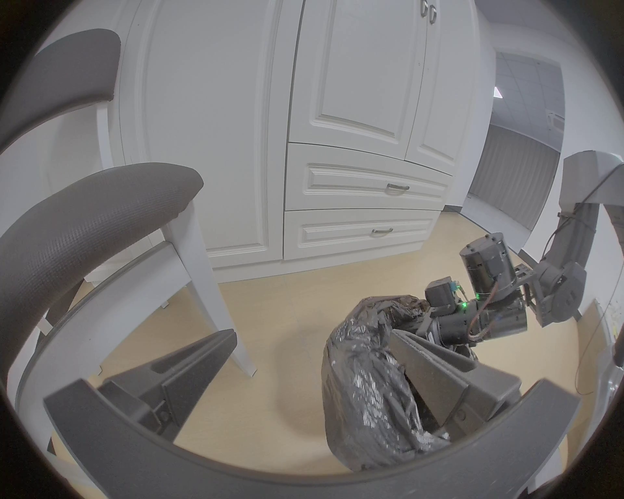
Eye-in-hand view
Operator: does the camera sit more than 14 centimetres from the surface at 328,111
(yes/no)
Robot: Yes
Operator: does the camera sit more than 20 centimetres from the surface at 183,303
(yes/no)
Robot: Yes
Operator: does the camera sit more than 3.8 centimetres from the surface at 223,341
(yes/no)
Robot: Yes
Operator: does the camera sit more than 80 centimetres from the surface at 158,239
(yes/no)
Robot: No
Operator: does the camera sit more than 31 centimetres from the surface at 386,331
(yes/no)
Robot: No
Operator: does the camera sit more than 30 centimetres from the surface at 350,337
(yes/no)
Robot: No
